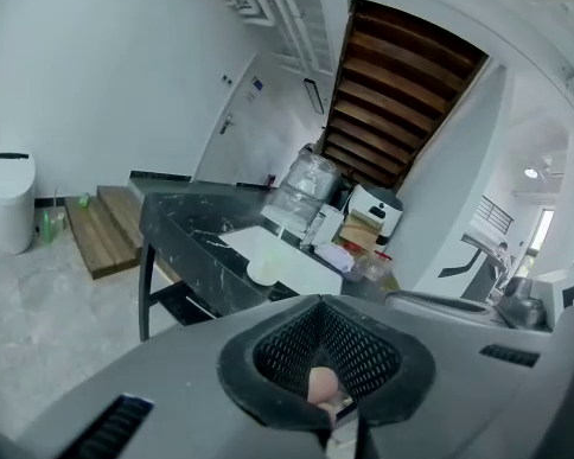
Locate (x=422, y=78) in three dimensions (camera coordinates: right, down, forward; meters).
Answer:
(1.314, -1.518, 1.098)

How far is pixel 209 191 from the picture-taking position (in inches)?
107.03

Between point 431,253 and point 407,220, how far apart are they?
30.58 inches

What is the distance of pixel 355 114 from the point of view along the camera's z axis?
192.2 centimetres

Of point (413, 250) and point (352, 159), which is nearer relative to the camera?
point (413, 250)

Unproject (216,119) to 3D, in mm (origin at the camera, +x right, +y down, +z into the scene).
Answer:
(-1090, -1577, 2316)

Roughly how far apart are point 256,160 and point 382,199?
3047 millimetres

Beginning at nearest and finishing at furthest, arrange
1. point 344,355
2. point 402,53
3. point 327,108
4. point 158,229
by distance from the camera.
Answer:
1. point 344,355
2. point 158,229
3. point 402,53
4. point 327,108

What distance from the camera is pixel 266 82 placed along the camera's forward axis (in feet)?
8.38

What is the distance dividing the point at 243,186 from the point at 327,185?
258.7 centimetres

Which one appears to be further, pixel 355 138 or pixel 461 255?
pixel 355 138

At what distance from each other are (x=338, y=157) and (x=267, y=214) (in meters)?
1.83

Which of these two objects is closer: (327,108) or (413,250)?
(413,250)

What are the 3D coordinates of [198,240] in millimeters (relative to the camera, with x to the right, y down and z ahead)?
(-258, 34, 513)

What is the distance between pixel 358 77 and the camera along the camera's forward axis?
1.52 m

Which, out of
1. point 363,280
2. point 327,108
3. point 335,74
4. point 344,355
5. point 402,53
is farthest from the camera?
point 327,108

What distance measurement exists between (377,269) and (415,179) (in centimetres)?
150.9

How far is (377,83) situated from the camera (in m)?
1.44

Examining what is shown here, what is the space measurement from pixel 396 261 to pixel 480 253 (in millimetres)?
753

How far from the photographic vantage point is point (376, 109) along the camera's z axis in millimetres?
1742

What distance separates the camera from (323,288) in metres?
0.59

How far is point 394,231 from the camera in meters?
1.87

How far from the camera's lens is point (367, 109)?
1851 mm
